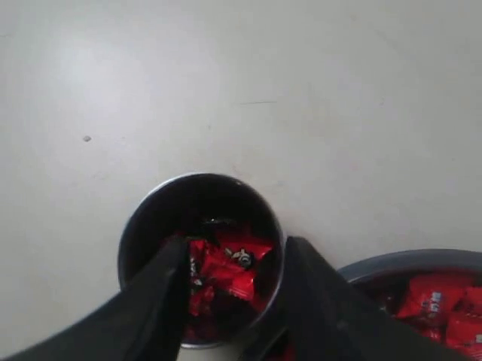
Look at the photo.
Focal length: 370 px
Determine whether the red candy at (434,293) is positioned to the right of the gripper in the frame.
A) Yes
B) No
A

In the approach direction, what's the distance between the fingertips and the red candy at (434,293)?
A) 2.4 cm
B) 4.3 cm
B

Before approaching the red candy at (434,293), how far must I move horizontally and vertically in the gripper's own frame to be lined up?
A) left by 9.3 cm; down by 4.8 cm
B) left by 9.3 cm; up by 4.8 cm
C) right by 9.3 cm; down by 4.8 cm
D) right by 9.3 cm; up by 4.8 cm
C

